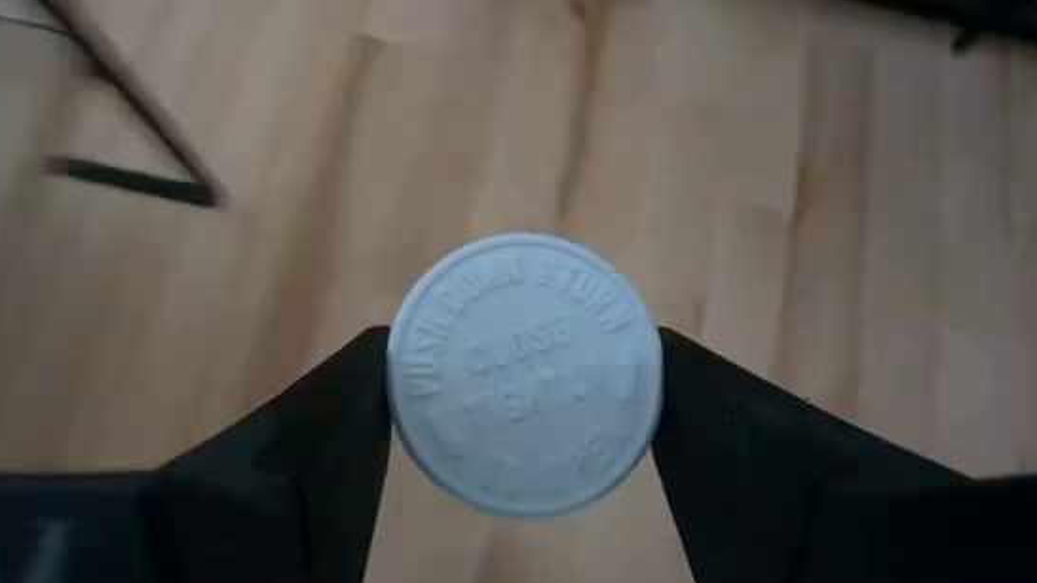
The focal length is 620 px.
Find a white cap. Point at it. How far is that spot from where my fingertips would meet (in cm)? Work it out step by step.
Where the fingertips would meet: pixel (524, 364), depth ≈ 11.0 cm
White cap: pixel (416, 407), depth ≈ 9.8 cm
Forward = object depth - fingertip depth = 9.8 - 11.0 = -1.2 cm
Right of the fingertips ≈ -1.8 cm
Down from the fingertips ≈ 0.5 cm
Distance = √(forward² + right² + down²) = √((-1.2)² + (-1.8)² + 0.5²) = 2.2 cm
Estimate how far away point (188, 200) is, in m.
0.338
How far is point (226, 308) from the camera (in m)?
0.325
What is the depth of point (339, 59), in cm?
37.0
